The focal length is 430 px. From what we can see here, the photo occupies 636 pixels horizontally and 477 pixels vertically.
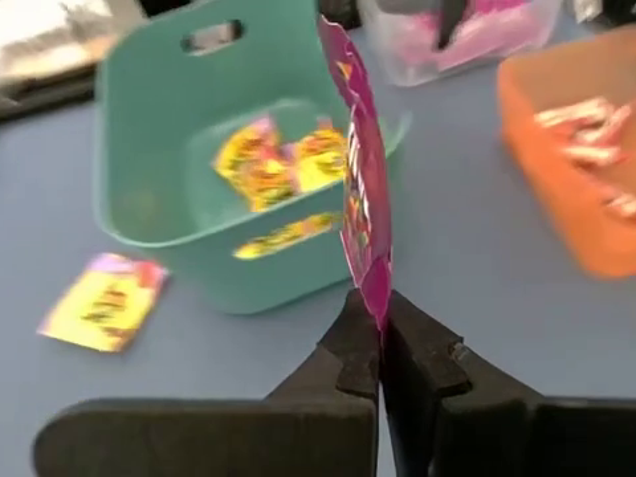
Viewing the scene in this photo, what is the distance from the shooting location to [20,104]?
0.57 metres

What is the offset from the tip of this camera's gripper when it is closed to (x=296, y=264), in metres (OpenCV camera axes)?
(-0.028, -0.004, 0.160)

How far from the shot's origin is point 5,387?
33.1 cm

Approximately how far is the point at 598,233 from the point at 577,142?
0.11 metres

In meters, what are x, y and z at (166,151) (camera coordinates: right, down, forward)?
(-0.142, -0.081, 0.409)

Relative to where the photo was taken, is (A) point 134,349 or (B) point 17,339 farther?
(B) point 17,339

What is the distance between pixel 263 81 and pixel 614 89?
0.32 m

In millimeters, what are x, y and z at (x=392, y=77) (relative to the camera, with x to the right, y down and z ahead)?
(80, -173, 458)

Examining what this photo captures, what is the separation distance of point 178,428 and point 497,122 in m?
0.42

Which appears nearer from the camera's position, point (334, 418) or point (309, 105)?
point (334, 418)

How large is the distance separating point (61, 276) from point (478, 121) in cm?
40.7

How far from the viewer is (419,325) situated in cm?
8.2

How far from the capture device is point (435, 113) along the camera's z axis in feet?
1.37

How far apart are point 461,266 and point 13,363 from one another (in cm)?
35.5

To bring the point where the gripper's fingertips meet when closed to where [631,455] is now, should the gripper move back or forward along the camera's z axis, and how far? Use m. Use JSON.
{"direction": "back", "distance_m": 0.075}

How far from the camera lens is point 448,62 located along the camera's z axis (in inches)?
17.36

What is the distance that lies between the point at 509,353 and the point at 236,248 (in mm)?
181

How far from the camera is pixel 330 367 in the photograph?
66 millimetres

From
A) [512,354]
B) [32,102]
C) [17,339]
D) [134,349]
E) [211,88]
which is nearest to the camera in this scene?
[512,354]

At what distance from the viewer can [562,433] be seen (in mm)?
34

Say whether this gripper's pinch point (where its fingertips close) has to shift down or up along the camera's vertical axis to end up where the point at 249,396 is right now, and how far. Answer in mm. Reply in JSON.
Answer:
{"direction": "down", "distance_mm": 85}

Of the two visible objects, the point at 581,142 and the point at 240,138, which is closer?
the point at 581,142

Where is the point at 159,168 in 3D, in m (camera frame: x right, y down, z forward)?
(-0.141, -0.062, 0.388)

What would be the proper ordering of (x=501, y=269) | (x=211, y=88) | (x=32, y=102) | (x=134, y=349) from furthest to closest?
(x=32, y=102)
(x=211, y=88)
(x=134, y=349)
(x=501, y=269)

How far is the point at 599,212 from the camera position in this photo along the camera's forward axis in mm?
245

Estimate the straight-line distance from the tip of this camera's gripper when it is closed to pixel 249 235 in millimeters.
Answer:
133

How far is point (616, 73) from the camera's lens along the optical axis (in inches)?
13.75
